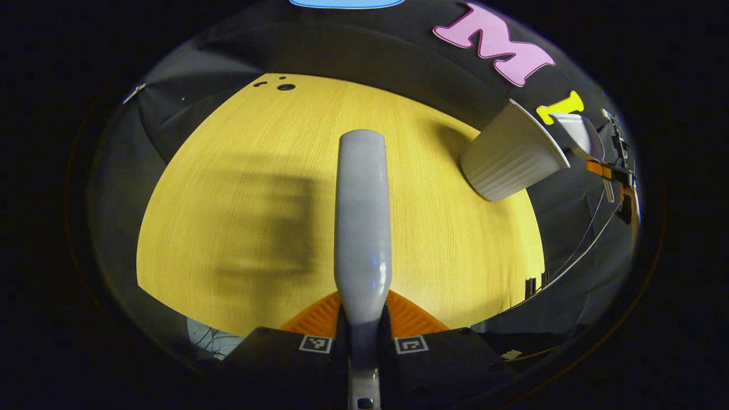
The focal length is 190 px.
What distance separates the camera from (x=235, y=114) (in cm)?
29.1

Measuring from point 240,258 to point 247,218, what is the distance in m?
0.064

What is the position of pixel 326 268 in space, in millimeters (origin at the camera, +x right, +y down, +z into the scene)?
(-49, 93, 222)

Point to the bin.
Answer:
(512, 156)

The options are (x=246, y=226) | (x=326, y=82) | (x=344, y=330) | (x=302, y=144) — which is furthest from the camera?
(x=326, y=82)

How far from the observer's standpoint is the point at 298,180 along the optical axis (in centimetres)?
26.6

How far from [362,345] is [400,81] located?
2.121 ft

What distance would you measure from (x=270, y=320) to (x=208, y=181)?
0.255m

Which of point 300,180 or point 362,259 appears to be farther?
point 300,180

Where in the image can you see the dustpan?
[579, 134]

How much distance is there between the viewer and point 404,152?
366 millimetres

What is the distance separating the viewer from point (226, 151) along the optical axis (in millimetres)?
249

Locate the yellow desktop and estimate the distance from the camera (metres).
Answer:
(245, 187), 0.234 metres

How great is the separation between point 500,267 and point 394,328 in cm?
37.1

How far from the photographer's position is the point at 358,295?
0.100 metres

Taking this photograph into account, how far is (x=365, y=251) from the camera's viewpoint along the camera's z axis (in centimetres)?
10.8

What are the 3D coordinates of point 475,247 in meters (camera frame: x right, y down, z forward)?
(0.220, 0.095, 0.308)

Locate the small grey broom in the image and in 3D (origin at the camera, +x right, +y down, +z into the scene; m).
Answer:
[363, 216], at (-0.001, 0.008, 0.115)

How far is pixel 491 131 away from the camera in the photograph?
30.7 cm

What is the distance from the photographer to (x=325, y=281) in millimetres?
213

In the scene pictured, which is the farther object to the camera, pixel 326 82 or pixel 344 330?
pixel 326 82
